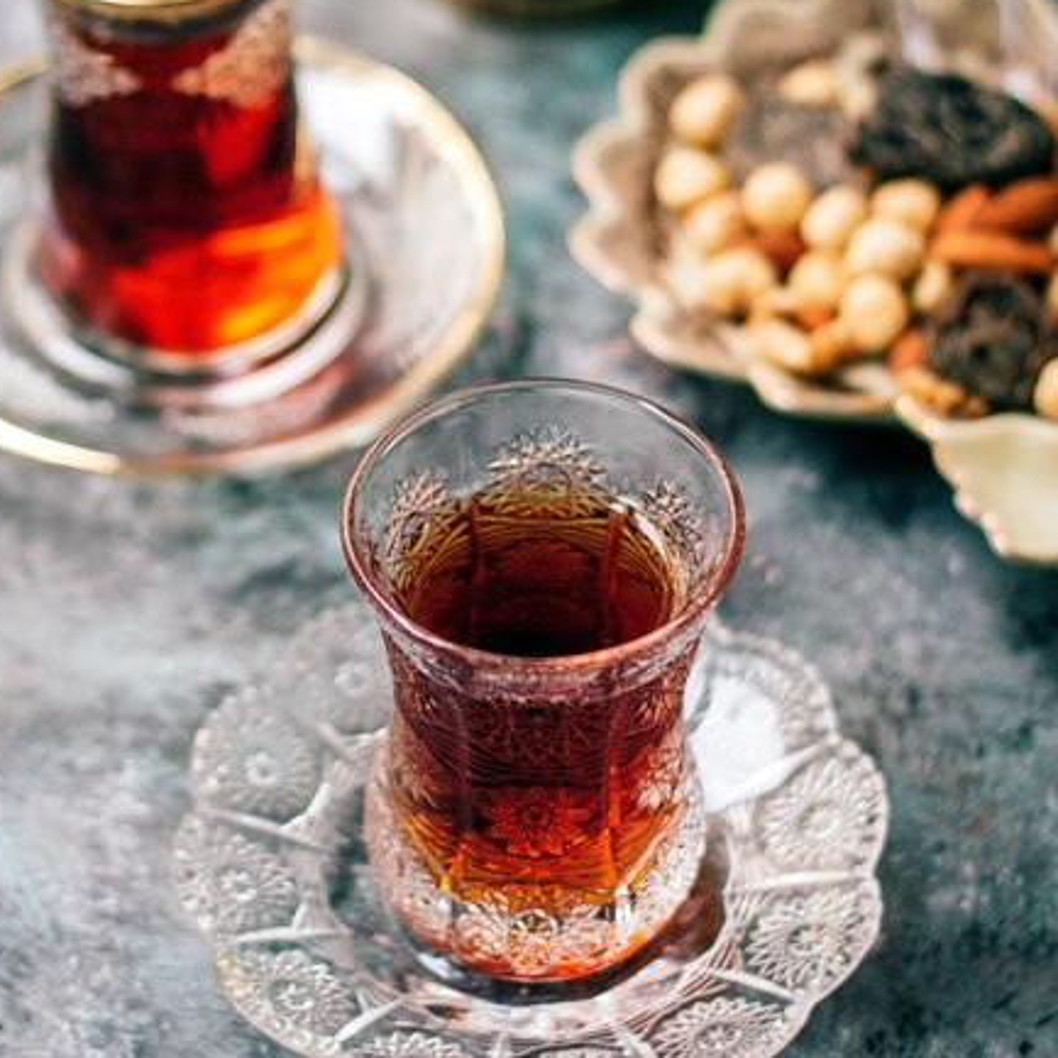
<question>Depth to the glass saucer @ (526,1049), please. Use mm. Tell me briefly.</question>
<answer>About 531 mm.</answer>
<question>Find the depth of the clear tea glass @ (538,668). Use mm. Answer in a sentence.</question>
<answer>I'd say 505 mm.</answer>
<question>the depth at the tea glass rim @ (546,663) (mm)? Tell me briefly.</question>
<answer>About 504 mm from the camera.</answer>
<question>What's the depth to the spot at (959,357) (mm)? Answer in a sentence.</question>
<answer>I'd say 634 mm.</answer>
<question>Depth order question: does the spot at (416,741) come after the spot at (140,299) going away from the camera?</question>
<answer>no</answer>
